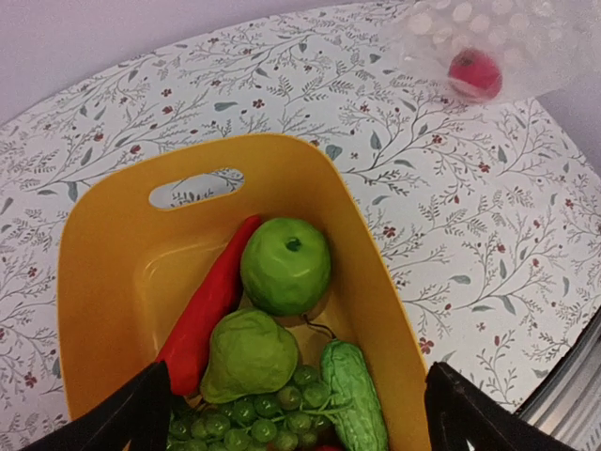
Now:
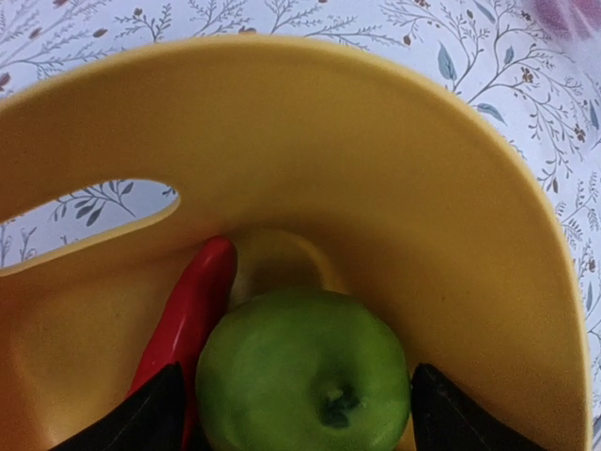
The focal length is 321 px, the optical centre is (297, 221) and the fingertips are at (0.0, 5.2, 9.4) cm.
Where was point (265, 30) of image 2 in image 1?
[276, 132]
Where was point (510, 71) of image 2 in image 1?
[422, 139]
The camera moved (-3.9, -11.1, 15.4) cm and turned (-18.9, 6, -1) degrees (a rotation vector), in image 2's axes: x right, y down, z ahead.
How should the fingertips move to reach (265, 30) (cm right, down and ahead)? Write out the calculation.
Same point in image 1: (276, 132)
Lens distortion: too large to triangulate
Estimated depth: about 16.6 cm
Right of the camera: about -1.9 cm
Down from the camera: about -11.3 cm
From the fingertips = (right, down, depth) - fingertips = (-1.9, -11.3, 16.6) - (0.0, 5.2, 9.4) = (-1.9, -16.5, 7.2) cm
Between the fingers? no
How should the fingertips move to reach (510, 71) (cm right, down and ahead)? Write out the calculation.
Same point in image 1: (422, 139)
Lens distortion: too large to triangulate
Estimated depth: about 19.3 cm
Right of the camera: about 16.5 cm
Down from the camera: about -11.6 cm
From the fingertips = (right, down, depth) - fingertips = (16.5, -11.6, 19.3) - (0.0, 5.2, 9.4) = (16.5, -16.8, 9.9) cm
Between the fingers? no
